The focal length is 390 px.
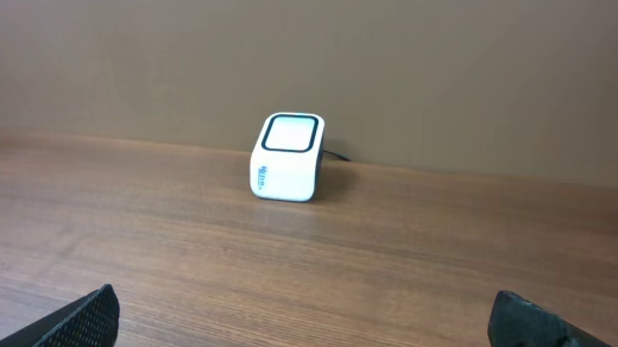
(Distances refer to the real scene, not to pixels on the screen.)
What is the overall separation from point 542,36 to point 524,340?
21.19 inches

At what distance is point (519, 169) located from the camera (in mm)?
582

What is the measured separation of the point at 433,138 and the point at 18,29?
2.546 feet

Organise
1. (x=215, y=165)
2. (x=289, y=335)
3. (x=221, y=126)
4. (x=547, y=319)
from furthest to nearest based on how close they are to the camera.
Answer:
1. (x=221, y=126)
2. (x=215, y=165)
3. (x=289, y=335)
4. (x=547, y=319)

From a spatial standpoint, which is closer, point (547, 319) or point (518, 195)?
point (547, 319)

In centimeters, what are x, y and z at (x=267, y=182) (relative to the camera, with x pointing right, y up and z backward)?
(-5.5, -1.2, -52.0)

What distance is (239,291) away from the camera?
370 mm

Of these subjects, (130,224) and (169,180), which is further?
(169,180)

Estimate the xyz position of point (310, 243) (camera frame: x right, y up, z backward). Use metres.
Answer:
(0.002, -0.079, -0.442)

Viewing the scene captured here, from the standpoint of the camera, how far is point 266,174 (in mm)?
517

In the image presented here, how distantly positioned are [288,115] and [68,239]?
1.078 ft

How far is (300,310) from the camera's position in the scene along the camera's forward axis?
348 mm

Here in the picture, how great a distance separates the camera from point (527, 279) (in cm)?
38.5

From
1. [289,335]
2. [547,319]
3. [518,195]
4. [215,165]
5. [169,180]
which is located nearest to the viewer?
[547,319]

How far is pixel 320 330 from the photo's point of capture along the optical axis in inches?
12.93

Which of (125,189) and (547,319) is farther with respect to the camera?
(125,189)

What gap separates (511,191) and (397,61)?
0.249 meters

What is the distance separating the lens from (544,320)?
7.6cm

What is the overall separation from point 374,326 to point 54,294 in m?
0.304

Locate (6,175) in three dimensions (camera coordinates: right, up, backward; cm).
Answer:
(-48.5, -0.3, -60.7)

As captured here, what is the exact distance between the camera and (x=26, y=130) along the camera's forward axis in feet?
2.646

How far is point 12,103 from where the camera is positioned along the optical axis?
2.589 ft

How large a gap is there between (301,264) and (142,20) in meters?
0.500
